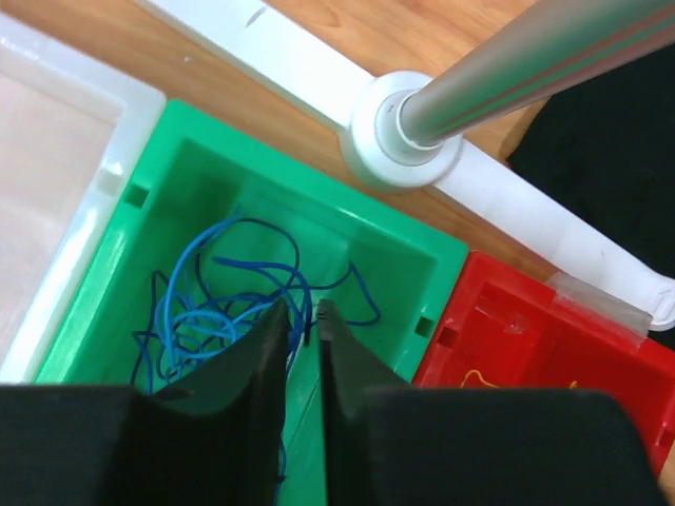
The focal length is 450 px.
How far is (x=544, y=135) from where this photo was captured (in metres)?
0.25

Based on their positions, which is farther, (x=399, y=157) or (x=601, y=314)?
(x=399, y=157)

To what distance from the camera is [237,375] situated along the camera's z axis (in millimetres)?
83

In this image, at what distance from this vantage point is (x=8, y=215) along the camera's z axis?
0.682ft

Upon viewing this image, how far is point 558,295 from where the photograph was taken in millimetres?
181

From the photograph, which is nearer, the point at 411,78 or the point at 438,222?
the point at 411,78

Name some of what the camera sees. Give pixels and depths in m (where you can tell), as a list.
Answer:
- yellow cable (483,376)
- red bin (556,348)
- green bin (388,242): 0.178 m

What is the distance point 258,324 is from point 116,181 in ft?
0.24

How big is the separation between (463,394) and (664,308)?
0.28 m

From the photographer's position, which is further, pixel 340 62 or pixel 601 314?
pixel 340 62

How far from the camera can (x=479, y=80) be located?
13.8 centimetres

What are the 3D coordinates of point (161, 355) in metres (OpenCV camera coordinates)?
(-0.086, 0.050, 0.218)

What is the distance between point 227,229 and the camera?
0.733ft

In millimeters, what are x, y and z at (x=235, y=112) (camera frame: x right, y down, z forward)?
(-52, -71, 227)

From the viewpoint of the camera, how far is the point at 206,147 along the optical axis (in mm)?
151

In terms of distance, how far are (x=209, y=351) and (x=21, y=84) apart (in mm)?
154

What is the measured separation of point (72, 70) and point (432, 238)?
5.34 inches

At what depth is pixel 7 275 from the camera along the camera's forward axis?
0.21 m
